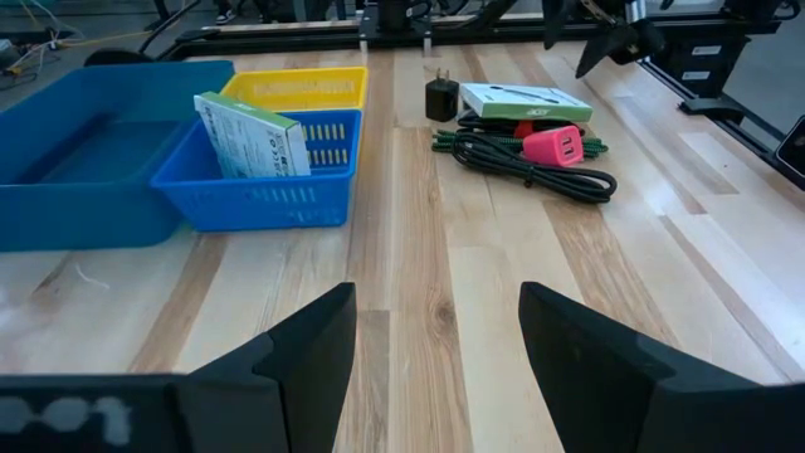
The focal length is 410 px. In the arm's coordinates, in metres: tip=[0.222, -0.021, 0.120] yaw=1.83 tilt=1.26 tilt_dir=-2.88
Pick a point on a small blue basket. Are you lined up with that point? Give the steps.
Small blue basket: at (258, 203)
Where the gripper would land if lowered straight down: below the image
Offset right in the image ≈ -0.125 m
Offset up in the image ≈ 0.187 m
Image right, in the arm's axes = (cos(yaw), sin(yaw)) = (cos(1.83), sin(1.83)) = (-0.256, 0.967)
Image up, in the arm's axes = (-sin(yaw), cos(yaw)) = (-0.967, -0.256)
Move = offset right × image right + offset up × image up = -0.125 × (-0.256, 0.967) + 0.187 × (-0.967, -0.256) = (-0.149, -0.169) m
Goal = tip + move = (0.222, -0.021) + (-0.149, -0.169) = (0.073, -0.190) m
Length of the move = √((-0.149)² + (-0.169)²) = 0.225 m
Lined up (within 0.02 m)? 0.225 ≥ 0.02, so no
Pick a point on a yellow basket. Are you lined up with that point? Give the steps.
Yellow basket: at (292, 89)
Where the gripper would land if lowered straight down: below the image
Offset right in the image ≈ -0.143 m
Offset up in the image ≈ 0.402 m
Image right, in the arm's axes = (cos(yaw), sin(yaw)) = (cos(1.83), sin(1.83)) = (-0.256, 0.967)
Image up, in the arm's axes = (-sin(yaw), cos(yaw)) = (-0.967, -0.256)
Move = offset right × image right + offset up × image up = -0.143 × (-0.256, 0.967) + 0.402 × (-0.967, -0.256) = (-0.352, -0.241) m
Goal = tip + move = (0.222, -0.021) + (-0.352, -0.241) = (-0.130, -0.262) m
Length of the move = √((-0.352)² + (-0.241)²) = 0.427 m
Lined up (within 0.02 m)? 0.427 ≥ 0.02, so no
